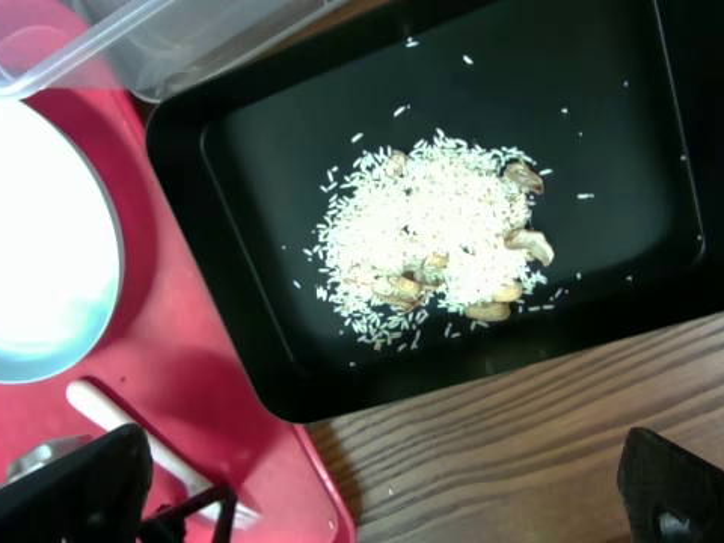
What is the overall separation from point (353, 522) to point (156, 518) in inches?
5.29

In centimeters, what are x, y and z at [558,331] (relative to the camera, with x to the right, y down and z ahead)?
(11.1, 3.4, 27.1)

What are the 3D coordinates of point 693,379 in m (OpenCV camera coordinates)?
(0.195, 0.064, 0.278)

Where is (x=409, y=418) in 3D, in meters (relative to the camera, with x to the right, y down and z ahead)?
(0.031, 0.094, 0.312)

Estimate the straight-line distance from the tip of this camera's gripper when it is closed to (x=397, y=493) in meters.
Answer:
0.262

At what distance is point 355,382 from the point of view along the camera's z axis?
0.986 feet

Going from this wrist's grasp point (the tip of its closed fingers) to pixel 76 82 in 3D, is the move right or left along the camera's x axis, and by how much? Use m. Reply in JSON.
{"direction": "left", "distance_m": 0.120}

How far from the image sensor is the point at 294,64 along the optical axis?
0.249m

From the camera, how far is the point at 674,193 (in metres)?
0.251

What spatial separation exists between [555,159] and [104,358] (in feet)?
1.006

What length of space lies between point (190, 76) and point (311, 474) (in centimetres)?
25.8

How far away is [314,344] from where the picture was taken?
0.306m

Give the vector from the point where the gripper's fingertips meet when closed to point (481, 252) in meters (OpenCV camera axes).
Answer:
(0.063, -0.045, 0.175)

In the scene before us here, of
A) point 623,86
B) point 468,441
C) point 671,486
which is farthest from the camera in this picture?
point 468,441

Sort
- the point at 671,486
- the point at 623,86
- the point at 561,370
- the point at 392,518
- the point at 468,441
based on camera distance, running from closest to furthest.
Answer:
the point at 671,486
the point at 623,86
the point at 561,370
the point at 468,441
the point at 392,518

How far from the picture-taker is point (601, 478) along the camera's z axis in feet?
0.997

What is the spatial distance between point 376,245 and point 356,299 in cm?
3.6

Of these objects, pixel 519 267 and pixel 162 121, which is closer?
pixel 162 121

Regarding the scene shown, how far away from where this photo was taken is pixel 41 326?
32.7 centimetres

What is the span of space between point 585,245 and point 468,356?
0.298 ft

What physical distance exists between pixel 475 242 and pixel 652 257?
9.8 cm

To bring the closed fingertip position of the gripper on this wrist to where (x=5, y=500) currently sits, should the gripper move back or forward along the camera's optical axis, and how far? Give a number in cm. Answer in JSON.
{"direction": "back", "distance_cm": 2.9}

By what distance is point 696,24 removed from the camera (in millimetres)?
213

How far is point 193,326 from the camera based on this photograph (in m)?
0.315

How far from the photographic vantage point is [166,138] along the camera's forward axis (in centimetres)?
25.5

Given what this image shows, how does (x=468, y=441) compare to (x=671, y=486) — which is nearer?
(x=671, y=486)
